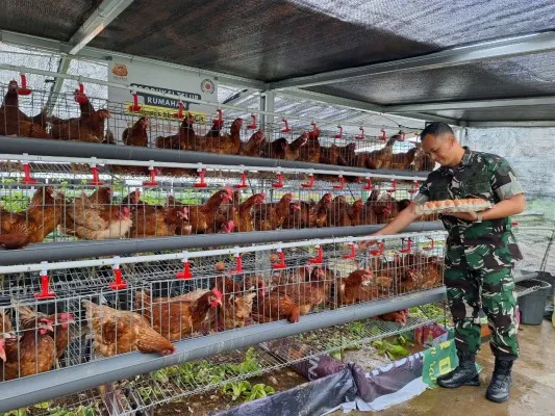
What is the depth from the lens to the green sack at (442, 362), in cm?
296.9
